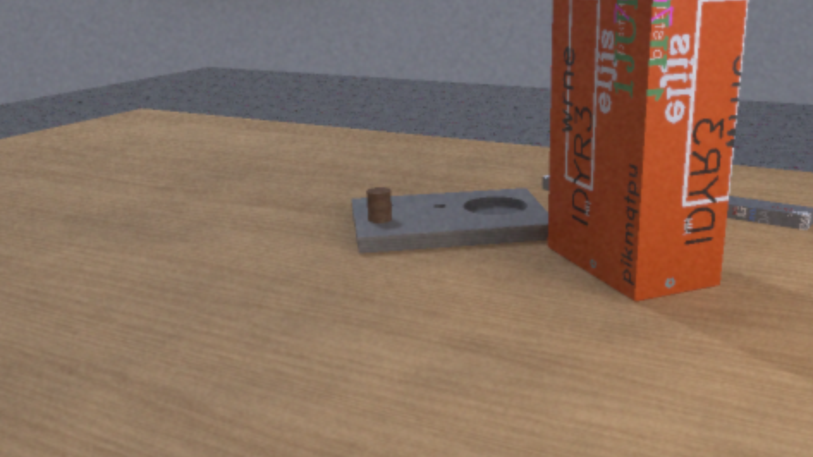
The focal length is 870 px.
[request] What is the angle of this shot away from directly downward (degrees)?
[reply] 72°
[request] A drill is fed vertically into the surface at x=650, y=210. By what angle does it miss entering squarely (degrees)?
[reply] 90°
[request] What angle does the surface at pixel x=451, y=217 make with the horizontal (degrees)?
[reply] 1°
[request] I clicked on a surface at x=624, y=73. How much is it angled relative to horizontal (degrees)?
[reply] 90°
